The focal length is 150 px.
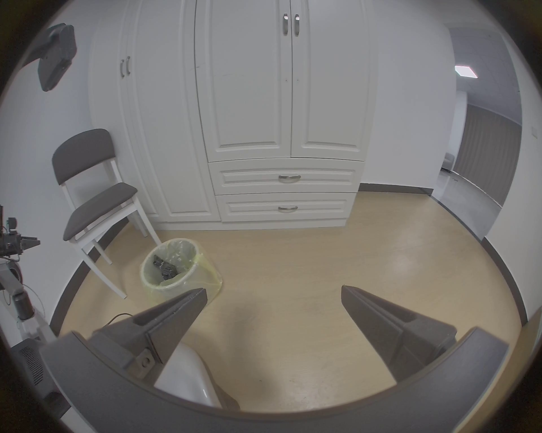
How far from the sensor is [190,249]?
0.505 m

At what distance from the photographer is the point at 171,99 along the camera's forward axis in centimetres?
46.2

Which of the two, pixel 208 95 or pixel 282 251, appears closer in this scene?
pixel 208 95

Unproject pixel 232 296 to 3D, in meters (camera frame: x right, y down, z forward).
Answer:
(-0.166, 0.342, 0.575)

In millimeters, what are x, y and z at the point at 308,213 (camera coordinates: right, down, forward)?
(225, -20, 844)

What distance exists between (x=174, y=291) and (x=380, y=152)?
172.2 centimetres

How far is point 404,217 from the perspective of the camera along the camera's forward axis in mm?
983

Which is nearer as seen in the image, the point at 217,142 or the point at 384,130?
the point at 217,142

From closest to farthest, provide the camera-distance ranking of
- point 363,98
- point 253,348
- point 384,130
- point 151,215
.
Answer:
point 253,348
point 363,98
point 151,215
point 384,130

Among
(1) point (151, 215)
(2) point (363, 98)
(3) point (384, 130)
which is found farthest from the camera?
(3) point (384, 130)

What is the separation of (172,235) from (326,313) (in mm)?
1005

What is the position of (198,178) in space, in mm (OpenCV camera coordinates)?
(-375, -202, 701)

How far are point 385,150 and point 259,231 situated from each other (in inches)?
53.79

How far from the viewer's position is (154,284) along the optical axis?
40.4cm

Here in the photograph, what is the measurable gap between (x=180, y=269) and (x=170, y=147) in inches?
22.62

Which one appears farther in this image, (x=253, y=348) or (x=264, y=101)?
(x=264, y=101)

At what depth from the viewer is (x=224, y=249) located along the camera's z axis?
0.795 m

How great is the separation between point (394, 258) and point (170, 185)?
4.434 feet

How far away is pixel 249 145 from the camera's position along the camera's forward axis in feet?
2.023

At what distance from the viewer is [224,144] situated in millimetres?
609

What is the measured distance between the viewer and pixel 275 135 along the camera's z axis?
59.4cm

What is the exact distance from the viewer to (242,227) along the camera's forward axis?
3.002ft

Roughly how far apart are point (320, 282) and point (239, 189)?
601mm
